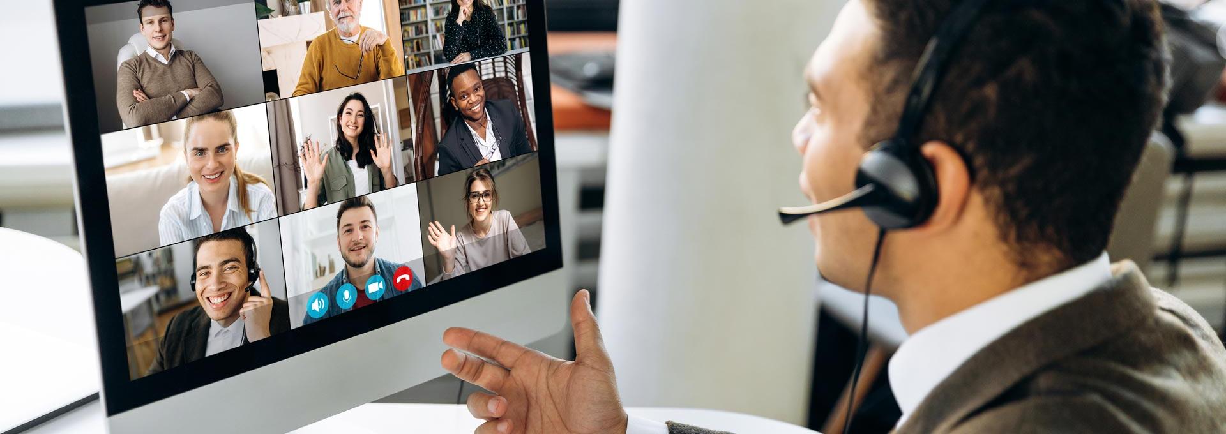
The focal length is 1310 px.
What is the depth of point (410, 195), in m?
1.080
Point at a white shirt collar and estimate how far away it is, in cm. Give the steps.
Location: (982, 329)
Endpoints: (891, 383), (1104, 258)
Size in pixels = √((1104 - 891)² + (383 - 258)²) = 247 px
Real size ≈ 18.1 cm
Distance from the camera = focal length × real size / size in pixels = 1310 × 18.1 / 247 = 96.0 cm
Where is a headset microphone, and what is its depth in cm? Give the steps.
Location: (830, 205)
Endpoints: (779, 217), (875, 190)
Size in pixels = √((875 - 779)² + (217 - 190)²) = 100 px
Real size ≈ 7.3 cm
Distance from the camera = focal length × real size / size in pixels = 1310 × 7.3 / 100 = 95.6 cm
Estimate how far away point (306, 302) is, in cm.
104.0
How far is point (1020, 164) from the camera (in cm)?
91.0
